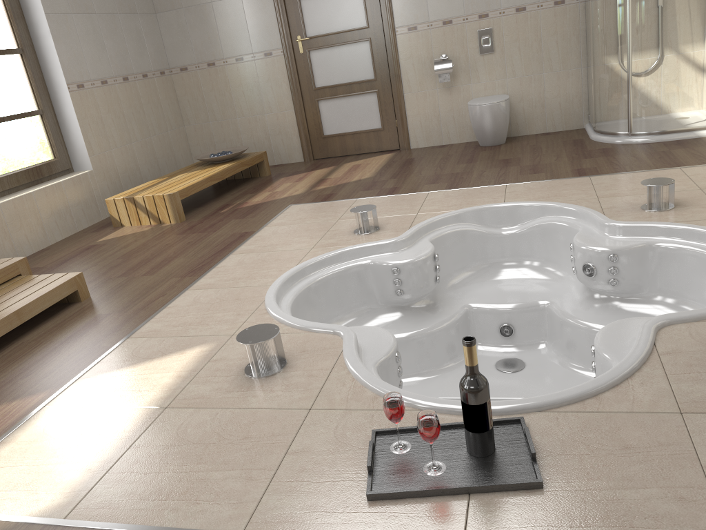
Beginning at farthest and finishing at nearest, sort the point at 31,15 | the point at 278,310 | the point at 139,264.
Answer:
the point at 31,15, the point at 139,264, the point at 278,310

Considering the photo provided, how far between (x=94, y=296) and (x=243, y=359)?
1.36 metres

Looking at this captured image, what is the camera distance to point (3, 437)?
77.4 inches

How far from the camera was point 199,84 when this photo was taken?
19.7 ft

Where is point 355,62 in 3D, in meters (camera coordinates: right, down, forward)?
(0.02, -1.85, 5.58)

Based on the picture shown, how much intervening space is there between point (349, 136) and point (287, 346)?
12.8ft

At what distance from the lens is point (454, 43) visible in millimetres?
5277

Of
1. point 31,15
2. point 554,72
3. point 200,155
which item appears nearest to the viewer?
point 31,15

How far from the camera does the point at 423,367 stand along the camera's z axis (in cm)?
311

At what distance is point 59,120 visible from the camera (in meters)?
4.81

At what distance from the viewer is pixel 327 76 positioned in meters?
5.70

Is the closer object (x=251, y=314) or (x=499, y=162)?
(x=251, y=314)

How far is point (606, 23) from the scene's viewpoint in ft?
14.2

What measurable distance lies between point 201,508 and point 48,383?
3.67ft

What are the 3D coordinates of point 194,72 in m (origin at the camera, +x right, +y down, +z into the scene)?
(-1.55, -1.88, 5.98)

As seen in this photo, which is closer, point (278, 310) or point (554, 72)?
point (278, 310)

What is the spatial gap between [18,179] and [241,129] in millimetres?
2250

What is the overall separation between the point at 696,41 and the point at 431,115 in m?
2.17

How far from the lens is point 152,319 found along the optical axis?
272 centimetres

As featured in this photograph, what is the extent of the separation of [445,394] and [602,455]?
4.98ft

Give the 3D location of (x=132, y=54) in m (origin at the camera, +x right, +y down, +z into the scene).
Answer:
(-1.98, -1.88, 5.47)

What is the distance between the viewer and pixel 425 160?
16.7 feet

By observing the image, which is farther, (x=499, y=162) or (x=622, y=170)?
(x=499, y=162)
